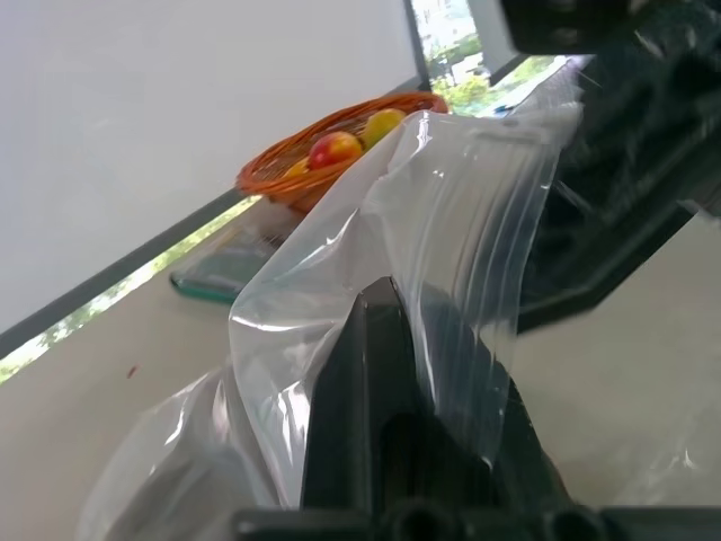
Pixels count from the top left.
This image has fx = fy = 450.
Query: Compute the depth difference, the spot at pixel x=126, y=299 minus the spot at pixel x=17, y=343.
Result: -96 millimetres
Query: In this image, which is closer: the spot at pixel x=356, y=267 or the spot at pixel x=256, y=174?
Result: the spot at pixel x=356, y=267
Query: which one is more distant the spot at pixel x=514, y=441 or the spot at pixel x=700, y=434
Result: the spot at pixel x=700, y=434
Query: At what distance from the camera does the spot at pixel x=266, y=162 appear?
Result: 576 millimetres
